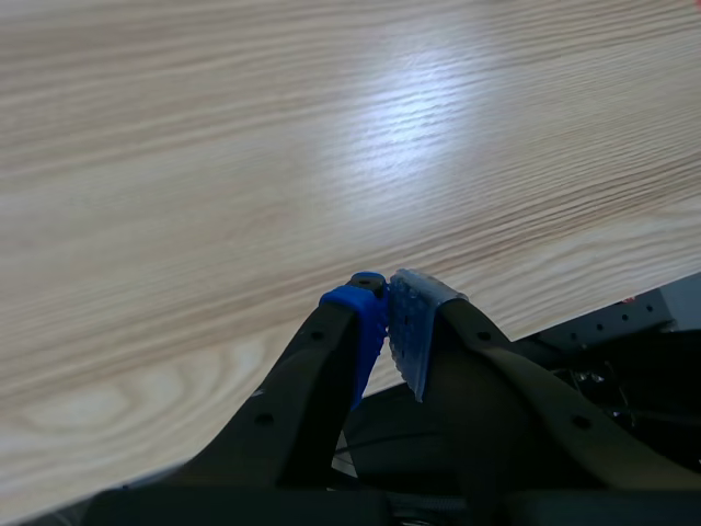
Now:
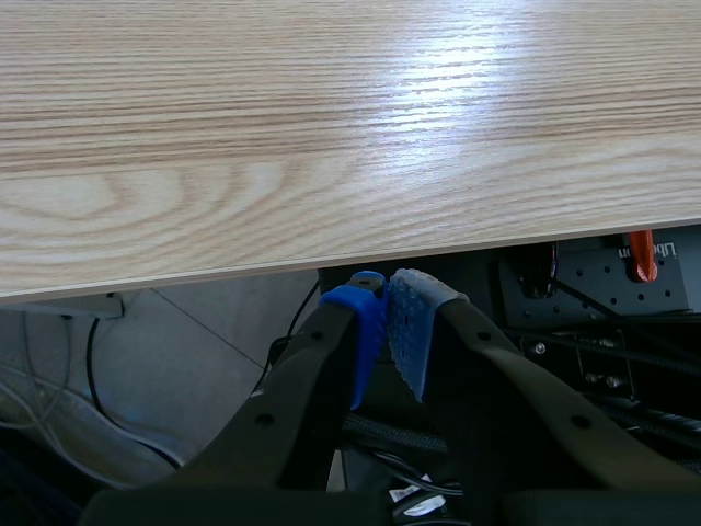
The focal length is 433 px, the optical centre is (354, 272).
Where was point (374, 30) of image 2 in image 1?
[317, 202]
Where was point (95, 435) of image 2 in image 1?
out of view
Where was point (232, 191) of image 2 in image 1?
[224, 373]
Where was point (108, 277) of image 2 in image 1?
[135, 472]
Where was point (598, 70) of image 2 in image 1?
[515, 189]
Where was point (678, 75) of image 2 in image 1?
[584, 176]
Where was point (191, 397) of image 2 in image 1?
hidden
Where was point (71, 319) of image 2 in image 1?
hidden
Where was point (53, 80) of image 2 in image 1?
[61, 312]
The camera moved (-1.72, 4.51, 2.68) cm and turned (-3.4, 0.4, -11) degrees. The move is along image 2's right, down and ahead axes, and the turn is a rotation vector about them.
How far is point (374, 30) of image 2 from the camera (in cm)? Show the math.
Match in image 1: (317, 202)
Lens distortion: small
With the camera's turn undone = (317, 202) rotated by (3.4, -0.4, 11) degrees = (330, 169)
Shift in y = 169 - 30 = 139 px
Pixels from centre = 169 - 272 = -103 px
Depth = (focal length × move down - pixels from centre × move ahead) / shift = (433 × 4.51 - (-103) × 2.68) / 139 = (1952.83 - (-276.04)) / 139 = 2228.87 / 139 = 16.0 cm
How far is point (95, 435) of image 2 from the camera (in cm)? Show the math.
Match in image 1: out of view, so can't triangulate
Estimated depth ≈ 77.2 cm
